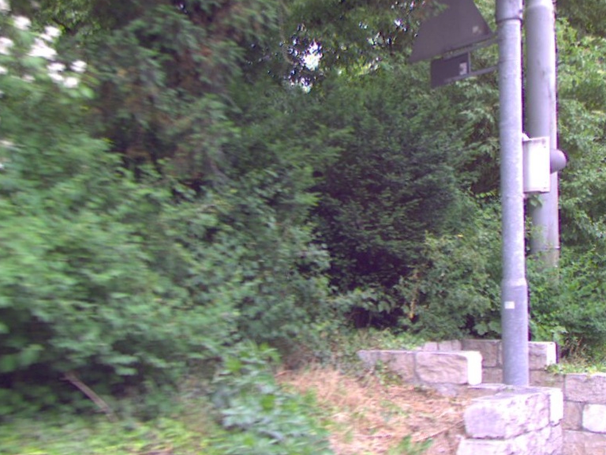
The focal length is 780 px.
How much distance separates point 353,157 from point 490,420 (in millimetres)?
3310

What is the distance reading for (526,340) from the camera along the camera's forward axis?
22.8 ft

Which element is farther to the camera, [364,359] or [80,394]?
[364,359]

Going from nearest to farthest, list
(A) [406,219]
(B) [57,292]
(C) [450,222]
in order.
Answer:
1. (B) [57,292]
2. (A) [406,219]
3. (C) [450,222]

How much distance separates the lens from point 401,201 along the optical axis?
775 centimetres

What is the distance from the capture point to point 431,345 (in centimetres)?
599

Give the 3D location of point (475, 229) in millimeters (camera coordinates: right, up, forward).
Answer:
(1614, -36, 7839)

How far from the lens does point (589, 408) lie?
6.79 m

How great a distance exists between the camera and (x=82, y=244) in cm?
341

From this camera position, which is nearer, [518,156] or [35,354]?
[35,354]

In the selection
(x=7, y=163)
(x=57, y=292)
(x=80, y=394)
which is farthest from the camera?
(x=80, y=394)

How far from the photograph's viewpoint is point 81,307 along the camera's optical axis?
3331 millimetres

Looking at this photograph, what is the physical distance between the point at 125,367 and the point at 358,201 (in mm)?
3984

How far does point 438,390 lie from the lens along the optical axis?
5.80m

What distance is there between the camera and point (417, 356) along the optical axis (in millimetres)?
5955

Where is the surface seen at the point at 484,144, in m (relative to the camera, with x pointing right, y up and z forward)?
(1.63, 0.71, 7.67)

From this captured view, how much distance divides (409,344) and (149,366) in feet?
8.39

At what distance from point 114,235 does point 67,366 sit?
68 centimetres

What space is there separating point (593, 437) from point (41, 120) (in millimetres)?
5177

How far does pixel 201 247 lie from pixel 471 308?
3.74 m

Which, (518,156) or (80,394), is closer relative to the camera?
(80,394)

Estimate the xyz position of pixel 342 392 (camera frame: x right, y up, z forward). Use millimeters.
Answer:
(249, -1040, 5132)

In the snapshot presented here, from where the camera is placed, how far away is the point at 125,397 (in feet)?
11.8
